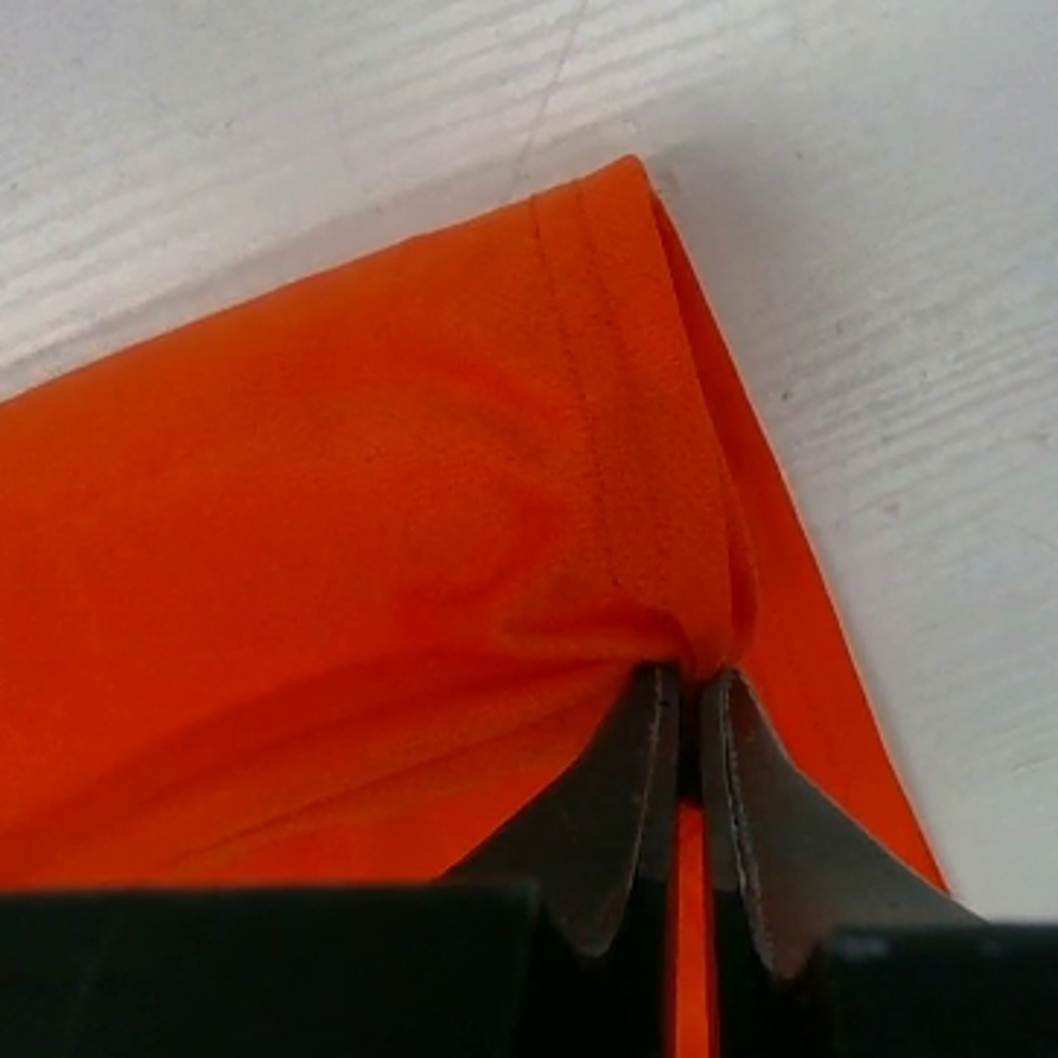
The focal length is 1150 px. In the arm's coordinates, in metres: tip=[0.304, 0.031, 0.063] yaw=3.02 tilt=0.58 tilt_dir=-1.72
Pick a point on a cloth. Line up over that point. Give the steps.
Cloth: at (275, 596)
Where the gripper would land: (691, 639)
Error right in the picture ≈ -0.068 m
Error up in the picture ≈ 0.000 m
Picture right, in the arm's axes = (cos(yaw), sin(yaw)) = (cos(3.02), sin(3.02)) = (-0.993, 0.121)
Picture up, in the arm's axes = (-sin(yaw), cos(yaw)) = (-0.121, -0.993)
Move = error right × picture right + error up × picture up = -0.068 × (-0.993, 0.121) + 0.000 × (-0.121, -0.993) = (0.068, -0.008) m
Goal = tip + move = (0.304, 0.031) + (0.068, -0.008) = (0.372, 0.023) m
Distance to move = √(0.068² + (-0.008)²) = 0.068 m
Lined up before moving (within 0.02 m)? 0.068 ≥ 0.02, so no
